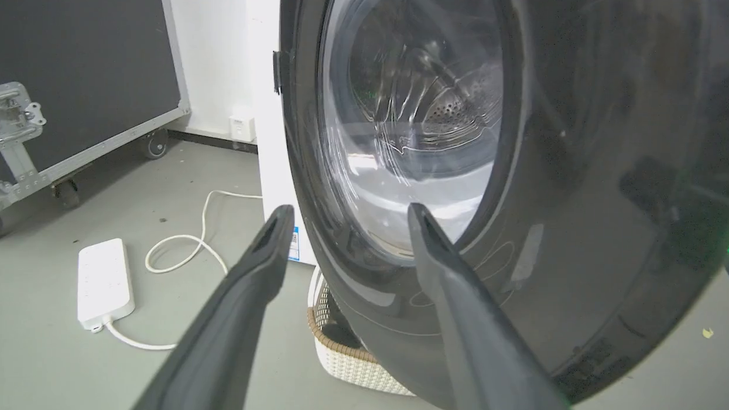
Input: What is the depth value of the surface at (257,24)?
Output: 16.9 in
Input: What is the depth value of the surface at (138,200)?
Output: 34.3 in
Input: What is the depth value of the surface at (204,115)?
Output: 45.7 in
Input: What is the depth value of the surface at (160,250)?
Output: 28.1 in
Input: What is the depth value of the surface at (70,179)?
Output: 31.7 in
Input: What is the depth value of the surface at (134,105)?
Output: 36.3 in
